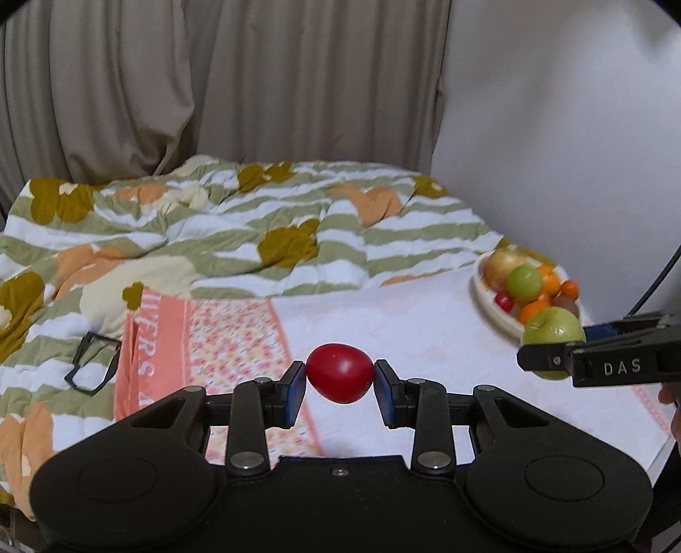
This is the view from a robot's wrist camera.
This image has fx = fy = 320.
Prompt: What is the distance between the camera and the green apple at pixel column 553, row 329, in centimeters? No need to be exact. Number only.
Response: 19

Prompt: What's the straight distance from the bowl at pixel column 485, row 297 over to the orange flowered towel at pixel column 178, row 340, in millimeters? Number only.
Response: 381

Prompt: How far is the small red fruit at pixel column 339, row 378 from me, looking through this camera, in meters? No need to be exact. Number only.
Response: 0.14

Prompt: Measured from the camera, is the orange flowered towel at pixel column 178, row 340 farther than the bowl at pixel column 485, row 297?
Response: no

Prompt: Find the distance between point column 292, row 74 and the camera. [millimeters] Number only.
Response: 1068

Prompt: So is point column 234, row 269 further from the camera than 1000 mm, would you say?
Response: no

